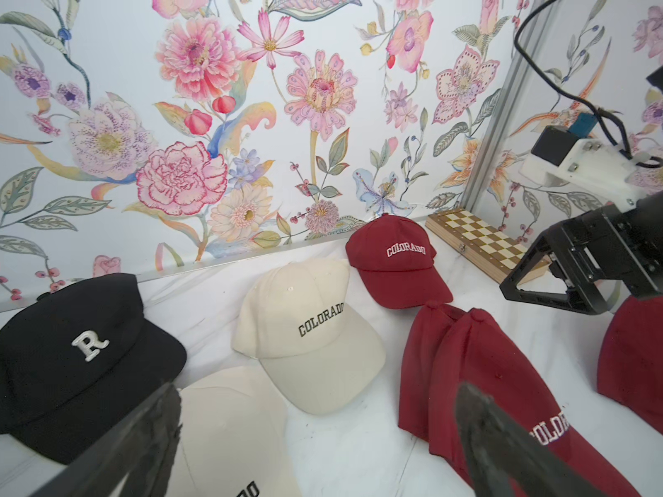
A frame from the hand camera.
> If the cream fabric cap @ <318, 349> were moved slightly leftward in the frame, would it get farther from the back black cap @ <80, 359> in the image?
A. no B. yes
A
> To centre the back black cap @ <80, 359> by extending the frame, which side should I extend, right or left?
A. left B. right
A
